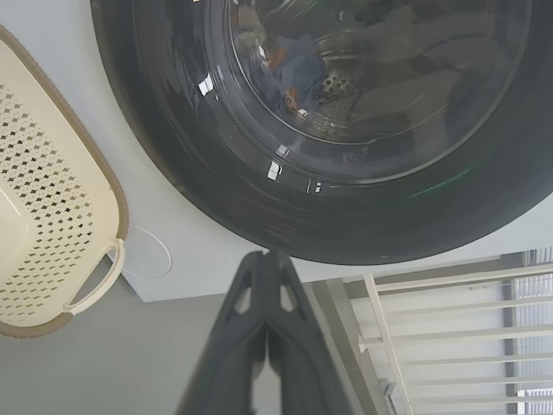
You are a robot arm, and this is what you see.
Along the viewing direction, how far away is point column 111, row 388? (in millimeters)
564 mm
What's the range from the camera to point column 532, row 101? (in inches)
13.2 in
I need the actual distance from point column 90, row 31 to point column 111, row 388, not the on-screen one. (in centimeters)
48.6 cm
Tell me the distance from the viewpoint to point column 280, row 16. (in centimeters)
38.3 cm
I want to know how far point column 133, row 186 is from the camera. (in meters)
0.493 m
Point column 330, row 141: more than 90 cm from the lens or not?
nope
